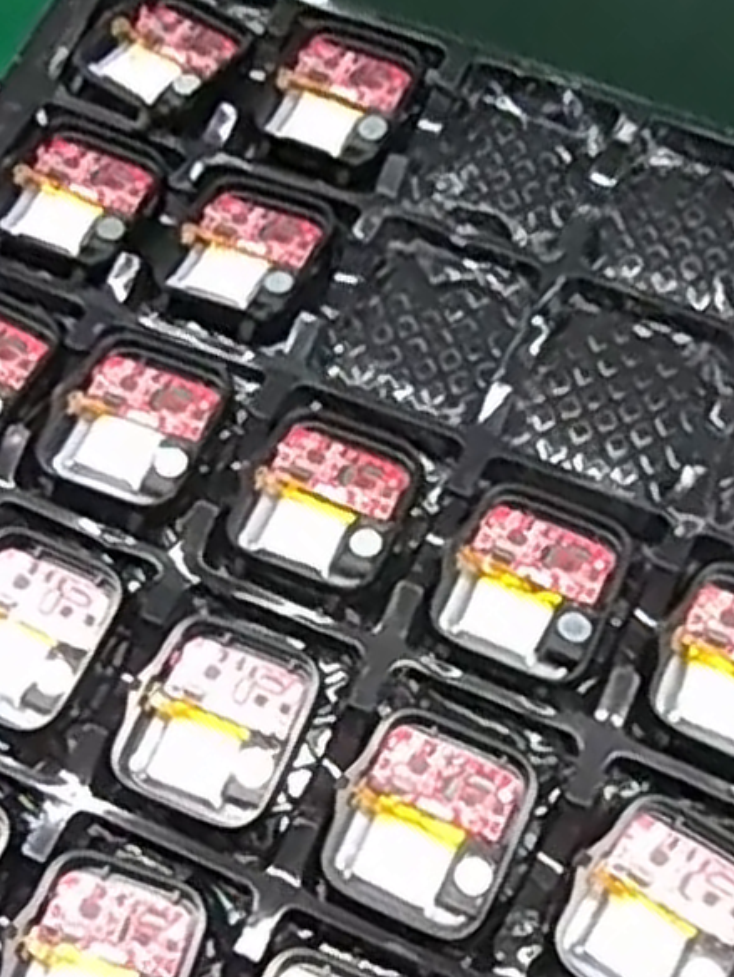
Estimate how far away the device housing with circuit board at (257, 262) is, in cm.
31.4
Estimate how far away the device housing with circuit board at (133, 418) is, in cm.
29.4
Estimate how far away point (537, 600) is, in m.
0.274
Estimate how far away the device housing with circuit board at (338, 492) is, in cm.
28.7
